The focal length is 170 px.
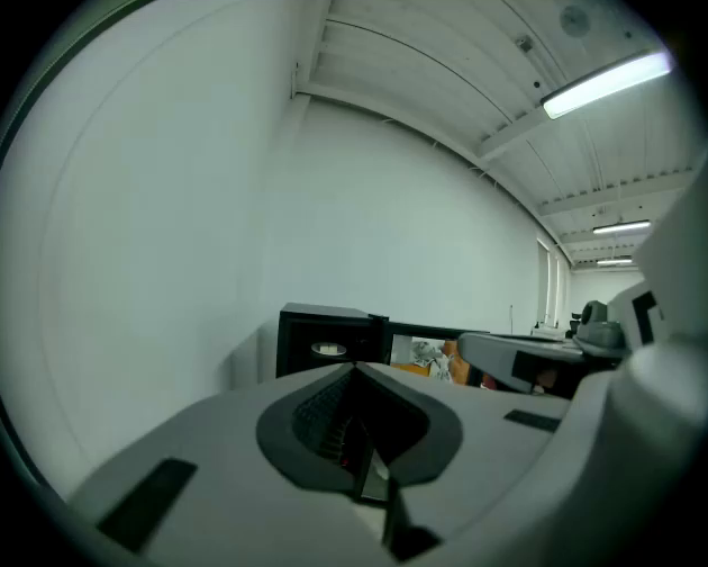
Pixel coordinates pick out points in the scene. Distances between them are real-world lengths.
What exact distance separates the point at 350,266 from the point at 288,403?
105.2 centimetres

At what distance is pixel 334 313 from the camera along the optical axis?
2.064ft

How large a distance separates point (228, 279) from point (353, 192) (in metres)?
0.962

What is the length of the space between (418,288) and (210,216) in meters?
1.314

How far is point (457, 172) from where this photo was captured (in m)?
1.446

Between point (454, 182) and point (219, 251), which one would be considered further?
point (454, 182)

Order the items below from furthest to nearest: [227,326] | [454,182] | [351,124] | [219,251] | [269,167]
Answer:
[454,182], [351,124], [269,167], [227,326], [219,251]

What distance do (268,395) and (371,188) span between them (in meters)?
1.341

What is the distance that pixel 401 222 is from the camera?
1.219 meters

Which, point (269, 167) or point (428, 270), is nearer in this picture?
point (269, 167)

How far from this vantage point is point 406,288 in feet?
3.993

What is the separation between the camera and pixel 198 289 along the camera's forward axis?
1.677 feet

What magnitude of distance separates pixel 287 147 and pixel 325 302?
1.119 m

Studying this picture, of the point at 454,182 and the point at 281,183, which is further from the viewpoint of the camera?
the point at 454,182

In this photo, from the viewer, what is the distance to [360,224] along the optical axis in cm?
112.6

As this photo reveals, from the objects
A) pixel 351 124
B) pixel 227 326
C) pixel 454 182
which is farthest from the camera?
pixel 454 182

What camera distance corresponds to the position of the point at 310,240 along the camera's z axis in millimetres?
1030

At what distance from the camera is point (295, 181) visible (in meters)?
1.000

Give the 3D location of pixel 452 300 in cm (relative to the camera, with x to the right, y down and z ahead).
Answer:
(85.1, 15.2, 134.5)

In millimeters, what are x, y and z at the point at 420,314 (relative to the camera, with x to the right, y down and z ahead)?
(516, 240, 1249)

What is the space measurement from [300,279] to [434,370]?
106.7 cm

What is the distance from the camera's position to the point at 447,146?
4.333 ft

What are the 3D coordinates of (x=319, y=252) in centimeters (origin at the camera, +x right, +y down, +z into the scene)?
(-21.6, -19.5, 104.4)
